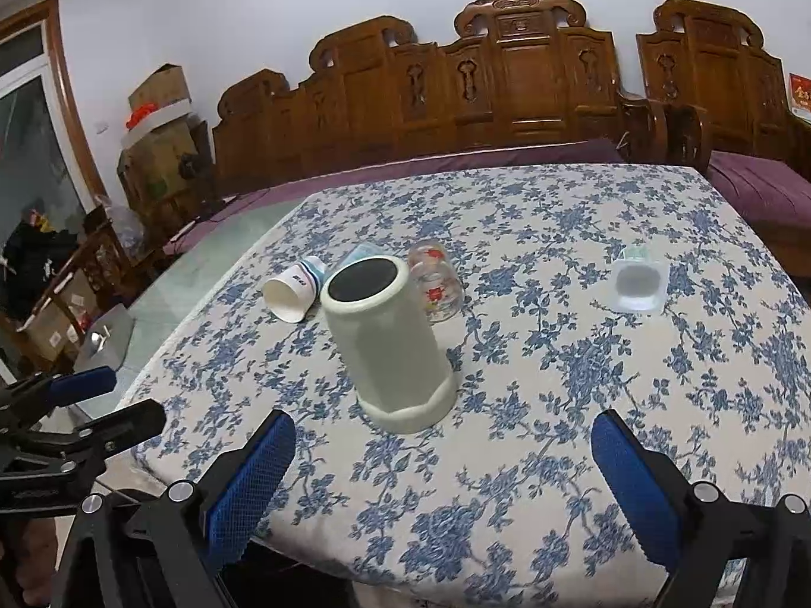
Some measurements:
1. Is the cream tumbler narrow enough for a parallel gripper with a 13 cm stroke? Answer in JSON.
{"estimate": true}
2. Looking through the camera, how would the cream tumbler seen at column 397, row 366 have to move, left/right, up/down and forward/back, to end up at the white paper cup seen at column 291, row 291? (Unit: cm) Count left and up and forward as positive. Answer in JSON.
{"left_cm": 16.2, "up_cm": 6.8, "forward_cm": 17.9}
